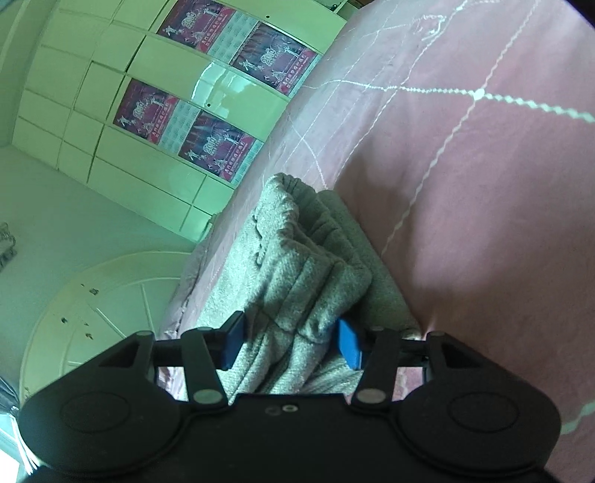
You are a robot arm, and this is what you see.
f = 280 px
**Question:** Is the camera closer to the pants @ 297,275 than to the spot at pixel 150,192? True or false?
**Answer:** True.

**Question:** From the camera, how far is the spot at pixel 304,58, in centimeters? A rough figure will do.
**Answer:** Somewhere near 155 cm.

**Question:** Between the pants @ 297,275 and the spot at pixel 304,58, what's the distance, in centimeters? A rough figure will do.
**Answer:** I get 195 cm.

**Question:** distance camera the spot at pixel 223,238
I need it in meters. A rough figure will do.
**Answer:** 0.97 m, roughly.

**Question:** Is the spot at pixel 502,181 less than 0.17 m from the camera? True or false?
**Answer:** True.

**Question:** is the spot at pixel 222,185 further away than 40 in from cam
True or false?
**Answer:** True.

